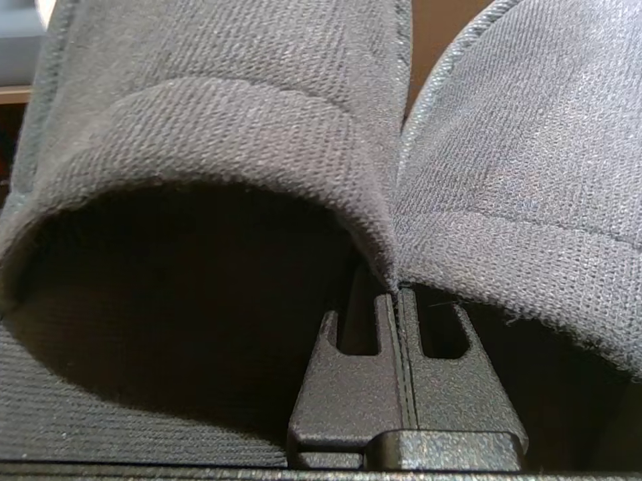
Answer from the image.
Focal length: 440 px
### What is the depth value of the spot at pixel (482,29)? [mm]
148 mm.

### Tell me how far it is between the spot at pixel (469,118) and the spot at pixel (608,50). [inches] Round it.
2 in.

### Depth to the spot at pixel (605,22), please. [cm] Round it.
14 cm.

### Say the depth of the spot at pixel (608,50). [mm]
132 mm.

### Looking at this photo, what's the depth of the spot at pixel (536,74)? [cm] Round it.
13 cm.

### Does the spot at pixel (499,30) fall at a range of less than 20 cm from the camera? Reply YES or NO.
YES.

